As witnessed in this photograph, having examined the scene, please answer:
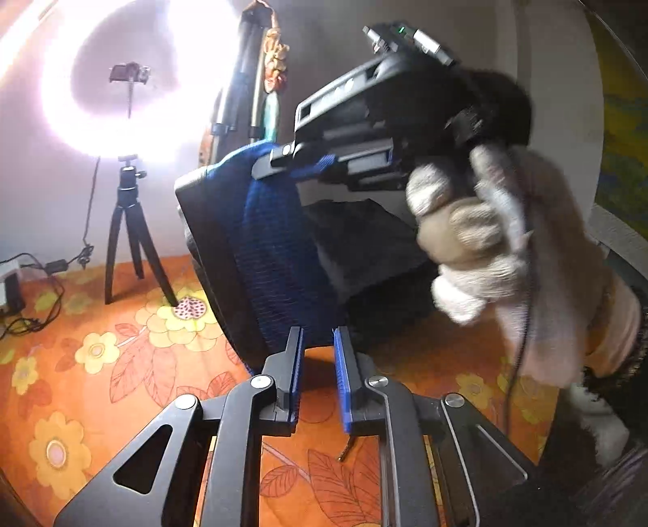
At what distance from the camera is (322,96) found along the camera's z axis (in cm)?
10.1

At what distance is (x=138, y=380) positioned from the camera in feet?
0.66

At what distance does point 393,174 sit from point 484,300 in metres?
0.12

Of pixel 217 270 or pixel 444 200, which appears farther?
pixel 217 270

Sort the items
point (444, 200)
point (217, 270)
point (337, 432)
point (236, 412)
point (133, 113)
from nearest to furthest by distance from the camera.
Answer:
point (236, 412) < point (444, 200) < point (217, 270) < point (337, 432) < point (133, 113)

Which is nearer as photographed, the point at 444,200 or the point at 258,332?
the point at 444,200

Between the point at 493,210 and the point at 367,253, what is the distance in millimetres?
227

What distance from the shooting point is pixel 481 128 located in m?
0.08

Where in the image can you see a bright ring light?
[134,81]

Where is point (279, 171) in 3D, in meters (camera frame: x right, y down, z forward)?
(-0.030, -0.070, 0.165)

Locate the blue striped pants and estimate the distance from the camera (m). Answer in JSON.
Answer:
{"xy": [276, 251], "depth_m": 0.193}

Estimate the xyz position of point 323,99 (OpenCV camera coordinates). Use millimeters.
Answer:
(1, -84, 102)

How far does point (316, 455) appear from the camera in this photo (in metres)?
0.18

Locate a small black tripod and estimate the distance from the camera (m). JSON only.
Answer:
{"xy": [130, 227], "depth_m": 0.283}

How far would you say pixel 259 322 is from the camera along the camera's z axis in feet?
0.69

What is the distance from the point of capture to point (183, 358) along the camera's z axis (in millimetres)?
249

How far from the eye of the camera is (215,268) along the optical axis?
0.604 feet

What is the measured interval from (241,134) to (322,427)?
0.43m

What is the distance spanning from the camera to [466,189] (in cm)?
10.0

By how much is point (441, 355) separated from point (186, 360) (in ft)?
1.16

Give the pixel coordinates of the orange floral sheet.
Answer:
(101,365)
